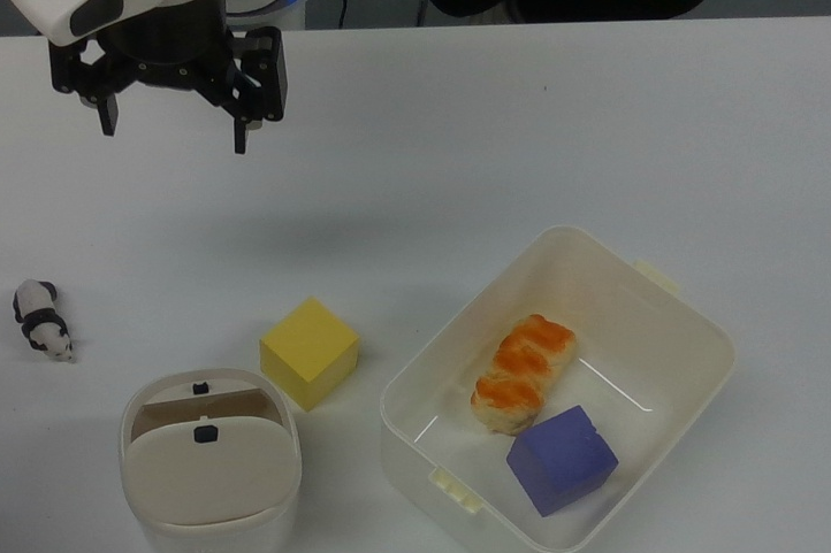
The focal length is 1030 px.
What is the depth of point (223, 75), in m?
0.669
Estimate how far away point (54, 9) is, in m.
0.519
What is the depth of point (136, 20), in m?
0.574
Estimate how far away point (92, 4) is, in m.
0.526
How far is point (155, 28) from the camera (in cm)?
57.7
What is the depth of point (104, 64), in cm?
66.9
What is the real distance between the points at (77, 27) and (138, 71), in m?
0.109
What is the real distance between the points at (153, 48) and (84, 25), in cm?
6.4
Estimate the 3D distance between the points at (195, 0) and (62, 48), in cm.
11.4
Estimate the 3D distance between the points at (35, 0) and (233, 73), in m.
0.174
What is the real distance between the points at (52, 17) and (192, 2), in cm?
8.7
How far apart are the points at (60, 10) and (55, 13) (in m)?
0.003
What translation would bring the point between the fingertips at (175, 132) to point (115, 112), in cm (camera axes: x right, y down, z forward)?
-4.1, -1.3, -0.6
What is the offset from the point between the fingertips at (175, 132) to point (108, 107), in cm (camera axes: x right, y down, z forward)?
-4.2, -1.0, -2.8
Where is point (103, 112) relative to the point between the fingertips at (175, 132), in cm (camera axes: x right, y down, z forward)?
-4.5, -0.6, -3.0
